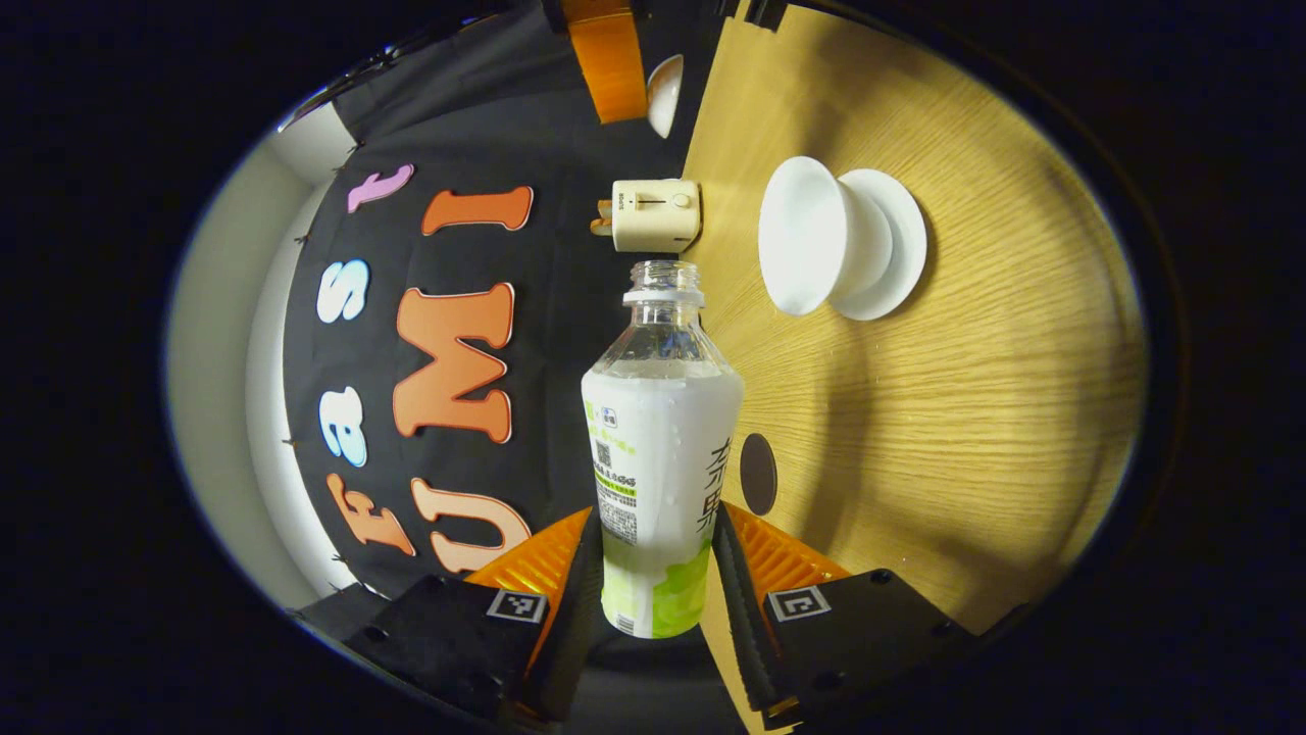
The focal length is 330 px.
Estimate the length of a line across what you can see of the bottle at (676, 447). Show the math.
Real span: about 4.5 cm
Opposite edges: (592, 455), (730, 442)
Apparent span = sqrt((730 - 592)^2 + (455 - 442)^2) = 139 px
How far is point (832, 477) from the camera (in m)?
0.164
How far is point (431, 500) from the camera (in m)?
0.557
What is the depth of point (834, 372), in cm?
17.1
